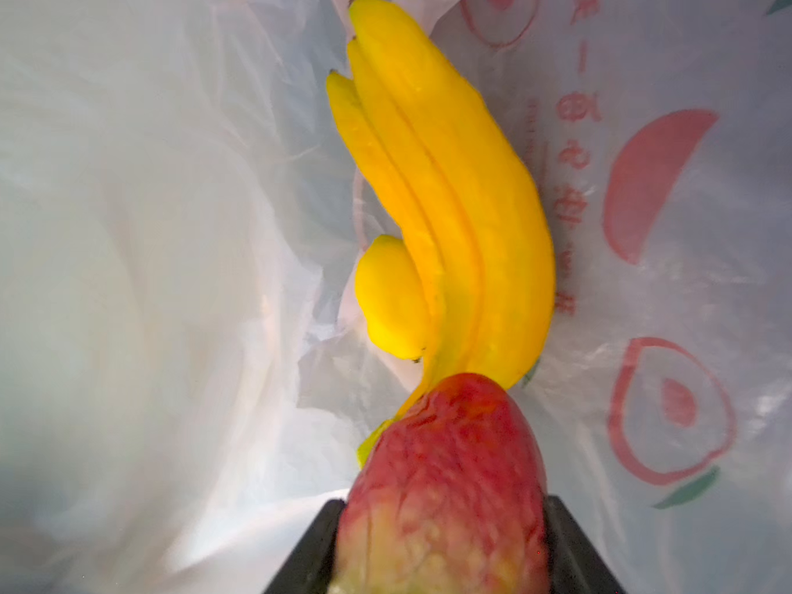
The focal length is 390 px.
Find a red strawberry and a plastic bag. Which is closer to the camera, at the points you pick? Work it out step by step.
Red strawberry: pixel (440, 532), depth ≈ 7.5 cm
Plastic bag: pixel (785, 181), depth ≈ 12.1 cm
Compare the depths: 7.5 < 12.1
Closer: red strawberry
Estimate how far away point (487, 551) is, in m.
0.076
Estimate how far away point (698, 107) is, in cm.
13.2
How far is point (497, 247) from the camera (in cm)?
16.9
